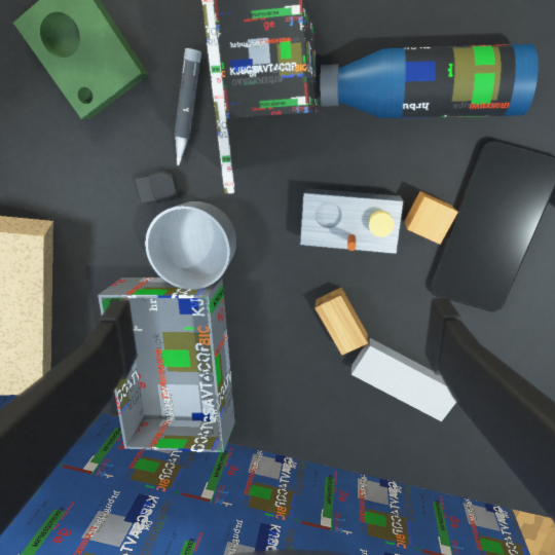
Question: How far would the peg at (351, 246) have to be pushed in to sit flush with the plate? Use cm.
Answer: 2.7 centimeters

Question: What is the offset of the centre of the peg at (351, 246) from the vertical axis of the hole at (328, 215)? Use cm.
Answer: 2.8 centimeters

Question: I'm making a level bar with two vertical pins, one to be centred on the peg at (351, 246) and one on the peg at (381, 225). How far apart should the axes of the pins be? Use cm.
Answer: 2.7 centimeters

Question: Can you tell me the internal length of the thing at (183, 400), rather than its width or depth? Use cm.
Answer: 15.6 centimeters

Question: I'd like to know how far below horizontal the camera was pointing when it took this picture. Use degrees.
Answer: 69°

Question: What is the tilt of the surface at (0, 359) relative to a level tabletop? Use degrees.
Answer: 22°

